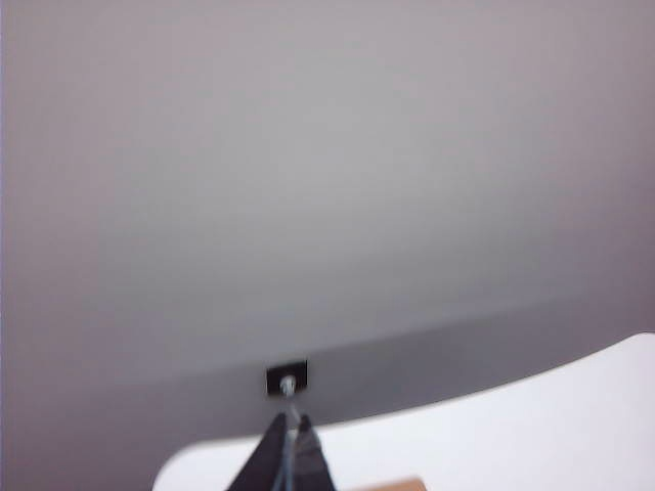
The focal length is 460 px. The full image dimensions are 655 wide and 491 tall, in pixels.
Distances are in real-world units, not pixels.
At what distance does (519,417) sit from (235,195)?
19.88 inches

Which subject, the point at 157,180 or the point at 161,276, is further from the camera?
the point at 161,276

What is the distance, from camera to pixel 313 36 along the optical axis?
25.48 inches

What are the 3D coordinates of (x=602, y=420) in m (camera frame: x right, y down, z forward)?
(0.317, 0.208, 0.557)

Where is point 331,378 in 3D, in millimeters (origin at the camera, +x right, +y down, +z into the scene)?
(-11, 292, 1024)

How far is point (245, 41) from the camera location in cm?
62.7

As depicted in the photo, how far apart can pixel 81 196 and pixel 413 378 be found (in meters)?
0.796

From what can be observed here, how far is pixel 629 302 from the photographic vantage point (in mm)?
1184

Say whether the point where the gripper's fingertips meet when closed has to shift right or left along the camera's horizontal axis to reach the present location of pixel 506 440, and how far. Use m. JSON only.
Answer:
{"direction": "right", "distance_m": 0.204}

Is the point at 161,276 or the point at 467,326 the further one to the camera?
the point at 467,326

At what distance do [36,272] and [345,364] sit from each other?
60.4 cm

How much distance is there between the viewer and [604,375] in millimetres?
613

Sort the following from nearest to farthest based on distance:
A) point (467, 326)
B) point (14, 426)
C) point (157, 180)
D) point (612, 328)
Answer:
point (157, 180) → point (14, 426) → point (467, 326) → point (612, 328)

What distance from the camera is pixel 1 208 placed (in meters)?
0.645

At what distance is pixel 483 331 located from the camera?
1084 millimetres

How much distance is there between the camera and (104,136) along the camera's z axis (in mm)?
641

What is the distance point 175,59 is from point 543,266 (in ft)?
2.738

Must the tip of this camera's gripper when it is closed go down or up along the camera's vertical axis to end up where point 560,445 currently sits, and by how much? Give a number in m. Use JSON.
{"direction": "down", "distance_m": 0.188}

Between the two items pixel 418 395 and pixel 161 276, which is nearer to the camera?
pixel 161 276

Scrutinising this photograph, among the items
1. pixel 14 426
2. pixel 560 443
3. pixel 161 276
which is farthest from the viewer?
pixel 14 426

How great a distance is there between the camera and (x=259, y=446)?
86 mm

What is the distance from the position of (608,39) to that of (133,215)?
0.815 m

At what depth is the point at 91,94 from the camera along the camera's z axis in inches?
24.06

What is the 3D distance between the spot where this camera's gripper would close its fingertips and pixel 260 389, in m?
0.939

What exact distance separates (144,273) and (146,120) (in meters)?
0.253

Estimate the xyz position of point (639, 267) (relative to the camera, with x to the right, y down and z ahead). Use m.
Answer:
(0.725, 0.050, 1.118)

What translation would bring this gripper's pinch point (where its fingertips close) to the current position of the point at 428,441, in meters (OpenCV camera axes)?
(0.114, 0.184, 0.436)
